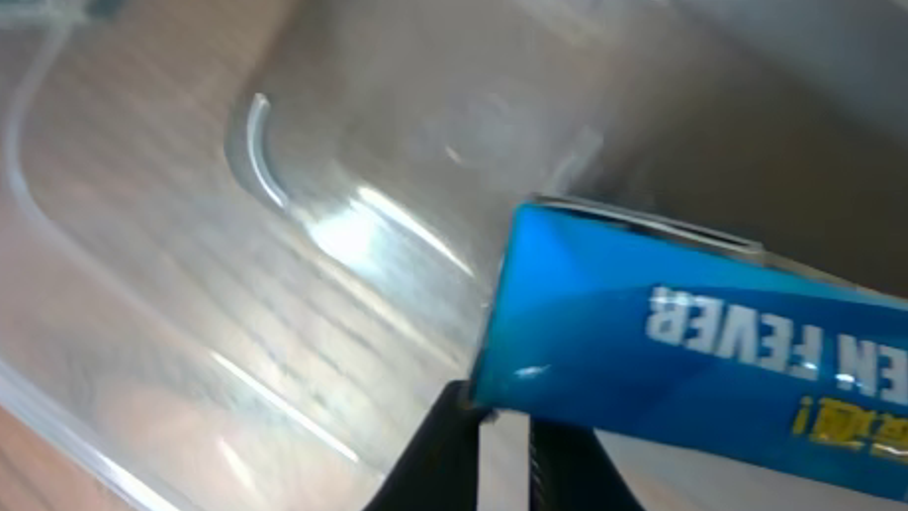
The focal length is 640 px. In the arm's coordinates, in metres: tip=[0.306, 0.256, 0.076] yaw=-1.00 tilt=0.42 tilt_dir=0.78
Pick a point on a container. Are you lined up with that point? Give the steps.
Container: at (778, 40)
Spot straight below the gripper: (533, 311)
Error right in the picture ≈ 0.065 m
Error up in the picture ≈ 0.074 m
Picture right, in the arm's axes = (cos(yaw), sin(yaw)) = (cos(-1.00), sin(-1.00)) = (0.540, -0.841)
Picture up, in the arm's axes = (-sin(yaw), cos(yaw)) = (0.841, 0.540)
Move = error right × picture right + error up × picture up = 0.065 × (0.540, -0.841) + 0.074 × (0.841, 0.540) = (0.097, -0.015) m
Target = tip + move = (0.306, 0.256) + (0.097, -0.015) = (0.403, 0.241) m
Length of the move = √(0.097² + (-0.015)²) = 0.098 m
Lined up (within 0.02 m)? 0.098 ≥ 0.02, so no
